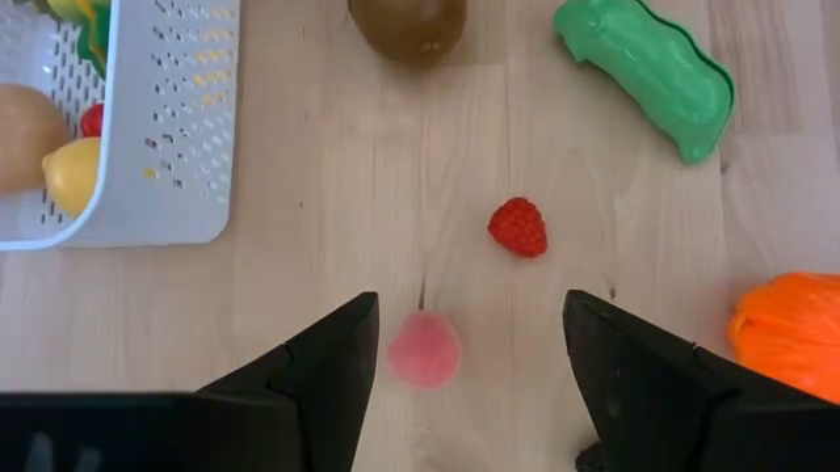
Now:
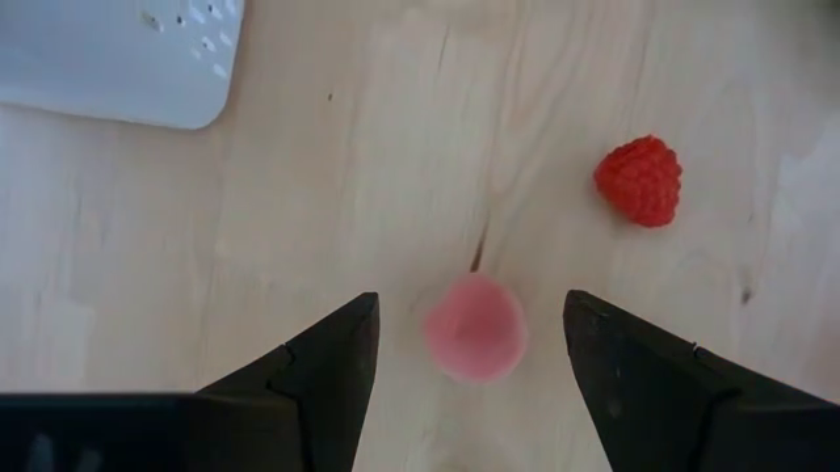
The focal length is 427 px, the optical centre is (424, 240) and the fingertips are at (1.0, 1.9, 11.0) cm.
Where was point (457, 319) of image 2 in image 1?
[411, 346]
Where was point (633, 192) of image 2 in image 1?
[509, 236]
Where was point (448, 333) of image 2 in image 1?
[405, 357]
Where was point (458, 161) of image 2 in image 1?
[397, 234]
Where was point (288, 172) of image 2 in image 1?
[278, 263]
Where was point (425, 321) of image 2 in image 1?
[389, 351]
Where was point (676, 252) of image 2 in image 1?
[558, 271]
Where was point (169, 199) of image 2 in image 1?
[194, 297]
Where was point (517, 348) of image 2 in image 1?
[455, 361]
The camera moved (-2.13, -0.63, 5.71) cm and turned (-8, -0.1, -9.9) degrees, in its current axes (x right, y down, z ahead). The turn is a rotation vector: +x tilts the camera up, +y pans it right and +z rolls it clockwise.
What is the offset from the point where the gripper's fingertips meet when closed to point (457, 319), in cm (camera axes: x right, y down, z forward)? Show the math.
Same point in image 1: (411, 346)
Lens distortion: small
Without the rotation = (411, 346) rotated by (8, 0.1, 9.9) degrees = (400, 281)
Disparity in x = 400 - 457 = -57 px
Pixels from centre = 400 - 424 = -24 px
Depth = (focal length · move right - pixels from centre · move ahead) / disparity = (427 · (-2.13) - (-24) · 5.71) / (-57) = (-909.51 - (-137.04)) / (-57) = -772.47 / (-57) = 13.6 cm
Right of the camera = (x - centre x) · depth / focal length = (457 - 424) · 13.6 / 427 = 1.1 cm
Down from the camera = (y - centre y) · depth / focal length = (319 - 240) · 13.6 / 427 = 2.5 cm
Offset = (right, down, depth) - fingertips = (1.1, 2.5, 13.6) - (1.0, 1.9, 11.0) = (0.1, 0.6, 2.6) cm
Between the fingers? no
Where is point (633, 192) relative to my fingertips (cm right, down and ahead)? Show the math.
Same point in image 1: (509, 236)
Lens distortion: small
Without the rotation = (509, 236) rotated by (8, 0.1, 9.9) degrees = (515, 191)
Disparity in x = 515 - 633 = -118 px
Pixels from centre = 515 - 424 = 91 px
Depth = (focal length · move right - pixels from centre · move ahead) / disparity = (427 · (-2.13) - 91 · 5.71) / (-118) = (-909.51 - 519.61) / (-118) = -1429.12 / (-118) = 12.1 cm
Right of the camera = (x - centre x) · depth / focal length = (633 - 424) · 12.1 / 427 = 5.9 cm
Down from the camera = (y - centre y) · depth / focal length = (192 - 240) · 12.1 / 427 = -1.4 cm
Offset = (right, down, depth) - fingertips = (5.9, -1.4, 12.1) - (1.0, 1.9, 11.0) = (4.9, -3.3, 1.1) cm
Between the fingers? no
